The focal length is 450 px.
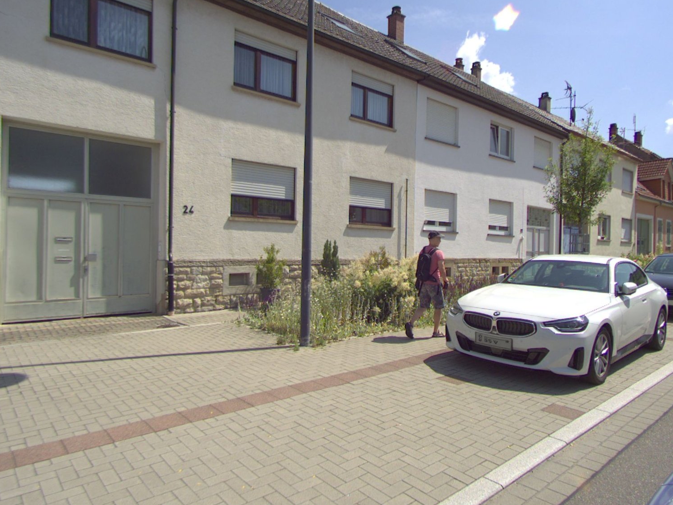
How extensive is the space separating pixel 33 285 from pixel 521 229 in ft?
54.9

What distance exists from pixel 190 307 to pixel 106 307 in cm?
161

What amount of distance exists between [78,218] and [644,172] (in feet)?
116

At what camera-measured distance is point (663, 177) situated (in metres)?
30.6

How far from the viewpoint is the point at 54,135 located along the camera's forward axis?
8144 millimetres

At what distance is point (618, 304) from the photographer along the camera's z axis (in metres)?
5.51

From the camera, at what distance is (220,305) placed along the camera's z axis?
9.96 metres

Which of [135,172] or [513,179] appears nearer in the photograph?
[135,172]

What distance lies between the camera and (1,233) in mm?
7670

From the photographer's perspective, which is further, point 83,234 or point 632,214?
point 632,214

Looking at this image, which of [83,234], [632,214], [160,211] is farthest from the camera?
[632,214]

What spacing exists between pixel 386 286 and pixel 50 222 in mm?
6373

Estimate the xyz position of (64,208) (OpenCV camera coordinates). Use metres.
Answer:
(-5.10, -0.80, 8.31)

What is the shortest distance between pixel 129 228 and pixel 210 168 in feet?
6.97

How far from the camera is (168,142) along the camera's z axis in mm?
9224

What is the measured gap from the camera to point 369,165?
12.9 meters

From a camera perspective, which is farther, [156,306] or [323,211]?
[323,211]

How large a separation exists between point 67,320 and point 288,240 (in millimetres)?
5017

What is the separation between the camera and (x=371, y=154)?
12.9 meters

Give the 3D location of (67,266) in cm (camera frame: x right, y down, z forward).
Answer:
(-508, 25, 837)

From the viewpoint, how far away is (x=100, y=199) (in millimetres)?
8659

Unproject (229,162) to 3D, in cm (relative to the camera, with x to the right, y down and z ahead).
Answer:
(-244, -198, 1012)

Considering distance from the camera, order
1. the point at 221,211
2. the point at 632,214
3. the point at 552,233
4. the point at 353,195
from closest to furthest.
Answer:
the point at 221,211 < the point at 353,195 < the point at 552,233 < the point at 632,214
